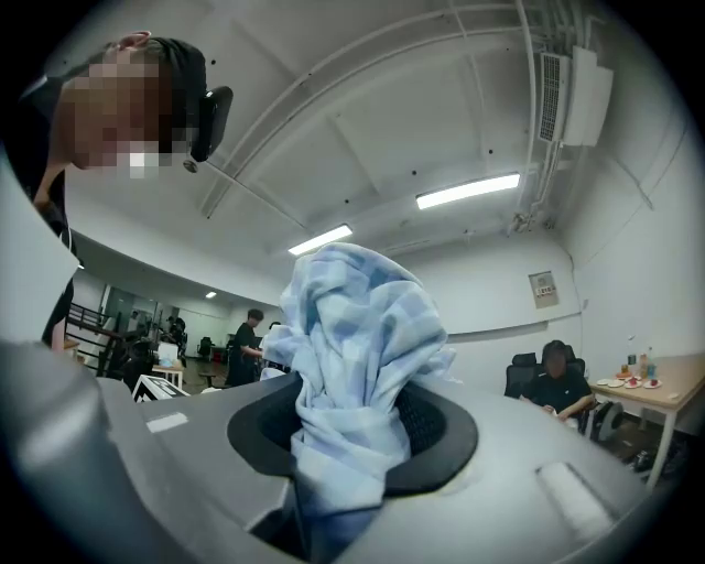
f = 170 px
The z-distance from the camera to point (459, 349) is 2329 millimeters.
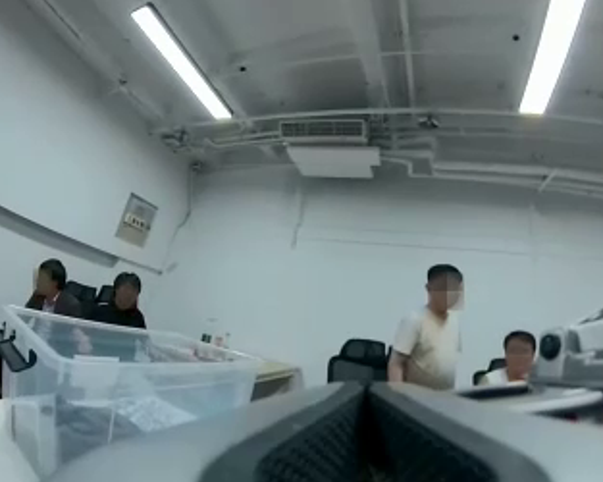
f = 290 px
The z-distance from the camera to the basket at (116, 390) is 471 millimeters.
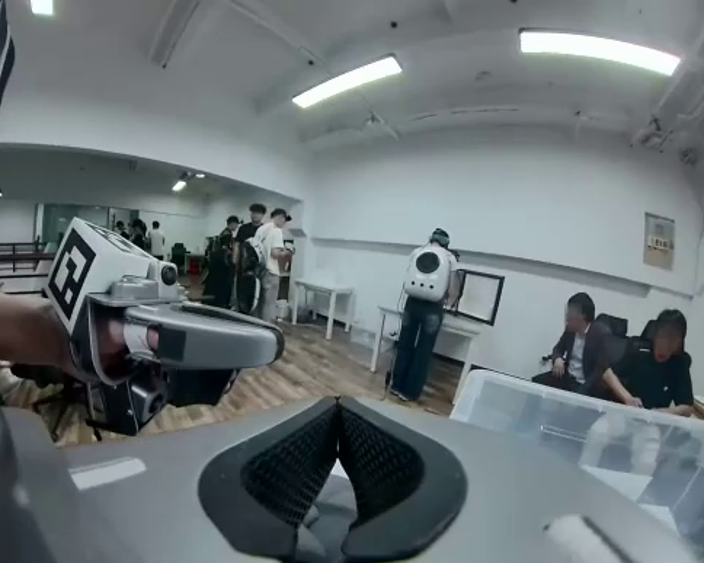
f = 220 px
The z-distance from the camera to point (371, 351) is 2883 millimeters.
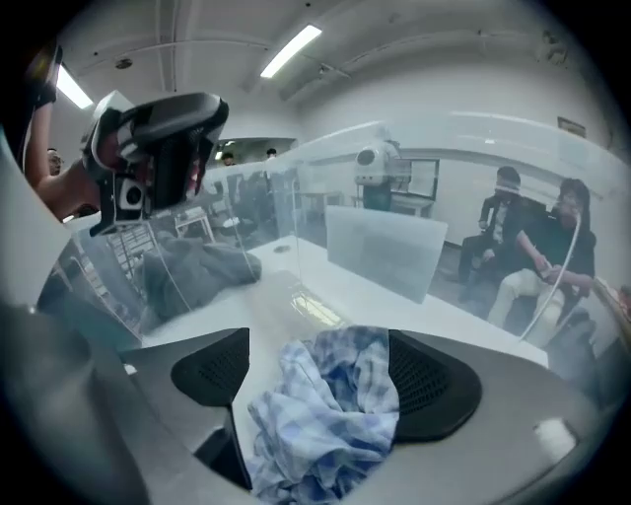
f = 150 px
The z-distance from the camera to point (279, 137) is 2929 millimeters.
